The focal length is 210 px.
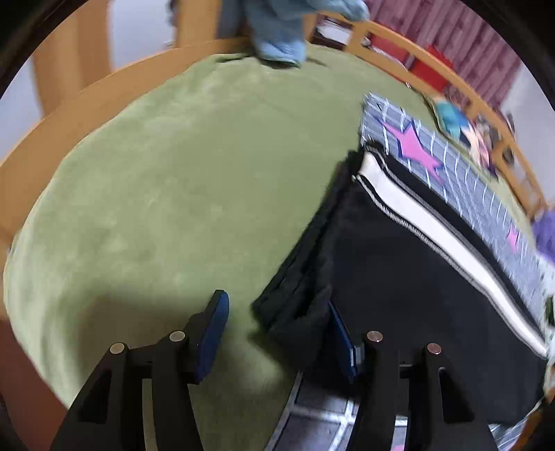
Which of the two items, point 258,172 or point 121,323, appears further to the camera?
point 258,172

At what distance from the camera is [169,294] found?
0.360 feet

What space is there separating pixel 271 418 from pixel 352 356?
0.217 feet

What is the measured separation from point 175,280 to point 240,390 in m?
0.073

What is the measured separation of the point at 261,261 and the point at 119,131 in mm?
201

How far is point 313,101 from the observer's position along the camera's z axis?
28.7 cm

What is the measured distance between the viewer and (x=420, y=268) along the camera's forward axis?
0.473 feet

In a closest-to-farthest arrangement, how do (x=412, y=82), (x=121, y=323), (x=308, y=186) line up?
(x=121, y=323)
(x=308, y=186)
(x=412, y=82)

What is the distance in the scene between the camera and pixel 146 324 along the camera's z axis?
0.097 m

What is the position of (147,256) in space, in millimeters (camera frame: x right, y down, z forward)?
(-78, 10, 116)

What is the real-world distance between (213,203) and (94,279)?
100mm

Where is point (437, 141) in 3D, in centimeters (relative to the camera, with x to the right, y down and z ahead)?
(36.2, -22.2, 33.0)

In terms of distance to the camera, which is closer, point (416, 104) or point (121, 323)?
point (121, 323)

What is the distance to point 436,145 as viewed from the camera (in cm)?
32.9

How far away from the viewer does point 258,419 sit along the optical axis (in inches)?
3.40

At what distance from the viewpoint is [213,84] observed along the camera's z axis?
9.69 inches

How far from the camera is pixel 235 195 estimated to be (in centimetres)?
15.8

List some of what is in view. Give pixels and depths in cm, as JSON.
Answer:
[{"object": "green bedspread", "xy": [156, 194], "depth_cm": 13.8}]
